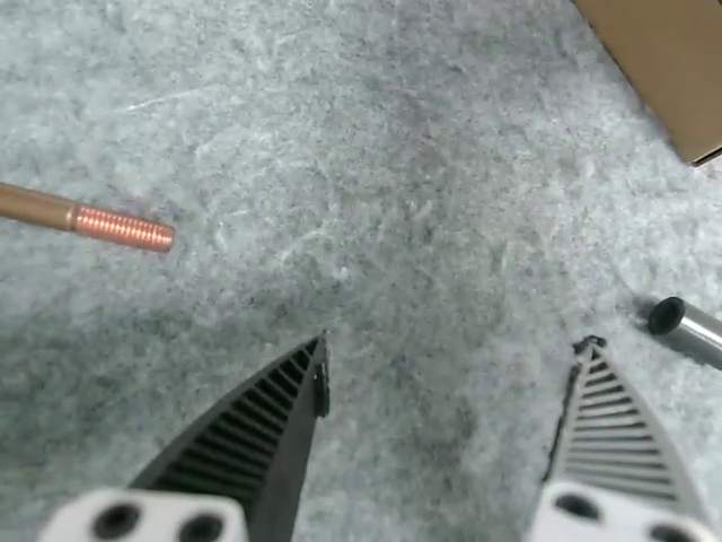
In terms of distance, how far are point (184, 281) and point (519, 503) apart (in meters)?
0.137

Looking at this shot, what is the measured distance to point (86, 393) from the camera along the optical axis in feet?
0.492

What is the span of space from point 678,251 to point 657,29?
0.101m

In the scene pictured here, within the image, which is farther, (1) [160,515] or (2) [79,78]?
(2) [79,78]

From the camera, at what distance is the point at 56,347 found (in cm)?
15.1

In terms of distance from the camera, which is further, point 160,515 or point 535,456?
point 535,456

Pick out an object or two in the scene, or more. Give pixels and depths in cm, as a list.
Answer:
- box (666, 55): 23.4 cm
- loose black sleeve (689, 328): 20.4 cm
- copper bolt (89, 218): 15.6 cm

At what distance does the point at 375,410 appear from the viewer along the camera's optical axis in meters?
0.172

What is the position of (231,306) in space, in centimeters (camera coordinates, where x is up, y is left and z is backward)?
(-1.2, 4.3, -16.9)

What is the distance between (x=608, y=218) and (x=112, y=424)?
8.20 inches

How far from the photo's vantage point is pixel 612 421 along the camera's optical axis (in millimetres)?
94

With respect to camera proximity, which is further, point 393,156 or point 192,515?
point 393,156

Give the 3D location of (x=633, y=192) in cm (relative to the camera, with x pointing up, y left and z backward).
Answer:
(3.5, -12.4, -23.4)

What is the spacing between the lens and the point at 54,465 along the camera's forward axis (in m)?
0.143

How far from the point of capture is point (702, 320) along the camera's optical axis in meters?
0.205

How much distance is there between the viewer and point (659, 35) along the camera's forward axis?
0.232m

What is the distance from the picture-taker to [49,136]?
0.167 meters

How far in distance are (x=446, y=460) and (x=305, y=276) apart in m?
0.080
